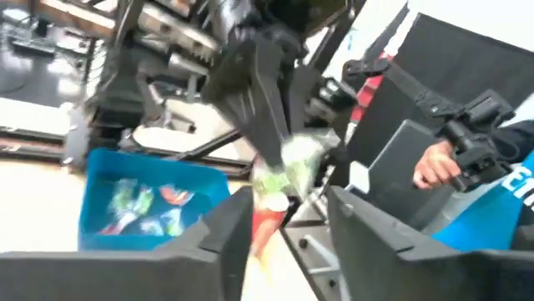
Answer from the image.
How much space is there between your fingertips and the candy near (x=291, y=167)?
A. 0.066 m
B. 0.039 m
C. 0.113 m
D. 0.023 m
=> B
